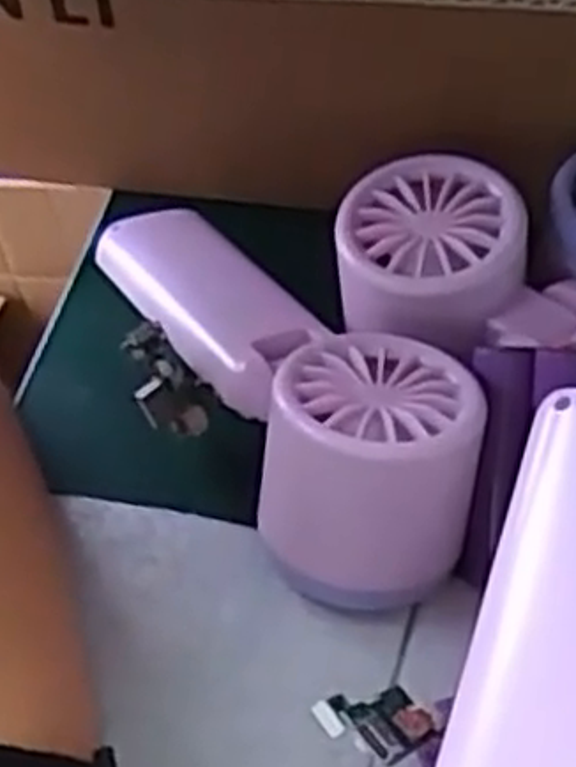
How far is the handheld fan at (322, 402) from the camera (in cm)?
35.0
